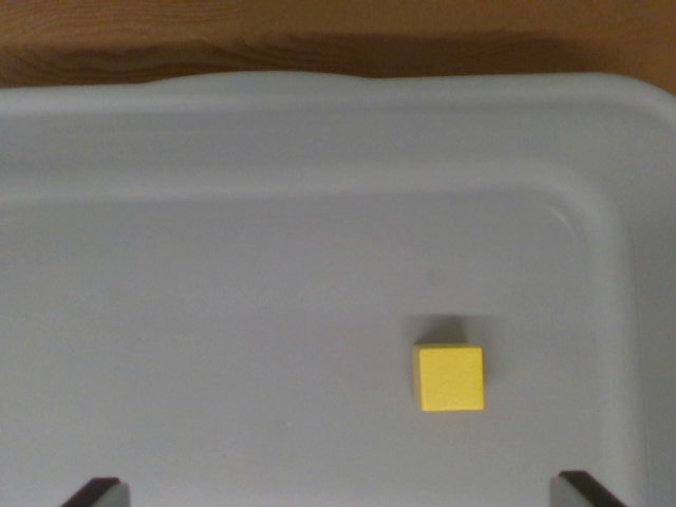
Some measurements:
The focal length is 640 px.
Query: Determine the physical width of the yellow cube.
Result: About 4.7 cm across.
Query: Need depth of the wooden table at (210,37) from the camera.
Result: Approximately 50.1 cm.
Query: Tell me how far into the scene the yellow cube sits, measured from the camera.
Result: Its depth is about 44.5 cm.
